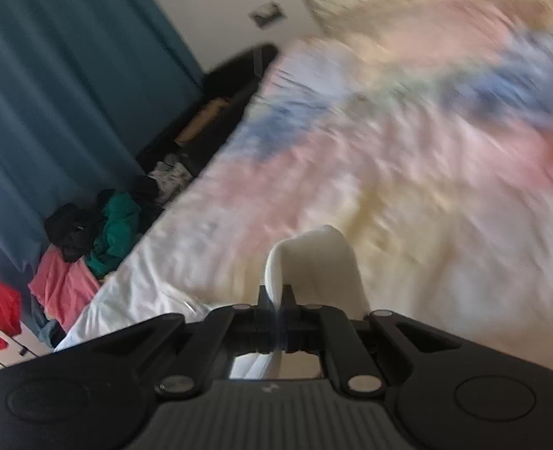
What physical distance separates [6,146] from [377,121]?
153.8 cm

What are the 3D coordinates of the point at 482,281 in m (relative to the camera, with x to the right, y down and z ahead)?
(0.193, 0.055, 0.253)

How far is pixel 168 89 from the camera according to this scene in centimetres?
158.5

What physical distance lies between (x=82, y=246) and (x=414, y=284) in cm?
120.7

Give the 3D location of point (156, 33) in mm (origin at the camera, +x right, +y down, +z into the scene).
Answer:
(-667, -1068, 1468)

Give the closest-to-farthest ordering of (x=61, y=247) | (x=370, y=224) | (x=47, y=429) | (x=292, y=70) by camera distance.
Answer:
(x=47, y=429)
(x=370, y=224)
(x=292, y=70)
(x=61, y=247)

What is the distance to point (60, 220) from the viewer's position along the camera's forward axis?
1.204 meters

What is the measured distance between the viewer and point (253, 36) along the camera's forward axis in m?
1.323

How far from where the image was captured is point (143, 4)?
1.369 m

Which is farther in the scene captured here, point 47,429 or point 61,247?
point 61,247

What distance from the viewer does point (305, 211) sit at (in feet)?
1.560

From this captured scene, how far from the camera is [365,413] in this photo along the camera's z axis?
4.9 cm

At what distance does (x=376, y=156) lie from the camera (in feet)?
1.518

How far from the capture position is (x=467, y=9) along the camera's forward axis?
1.559ft

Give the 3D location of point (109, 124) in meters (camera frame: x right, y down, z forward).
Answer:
(-0.840, -0.503, 1.395)

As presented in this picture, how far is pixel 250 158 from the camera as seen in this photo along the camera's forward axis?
67.8cm

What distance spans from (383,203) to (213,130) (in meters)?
0.799

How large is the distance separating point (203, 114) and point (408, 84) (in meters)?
1.020

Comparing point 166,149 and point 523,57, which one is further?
point 166,149

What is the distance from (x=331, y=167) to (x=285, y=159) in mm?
125

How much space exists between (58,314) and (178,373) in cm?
132.4

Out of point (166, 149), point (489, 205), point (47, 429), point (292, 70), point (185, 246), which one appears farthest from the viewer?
point (166, 149)

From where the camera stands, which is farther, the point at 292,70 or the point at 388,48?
the point at 292,70
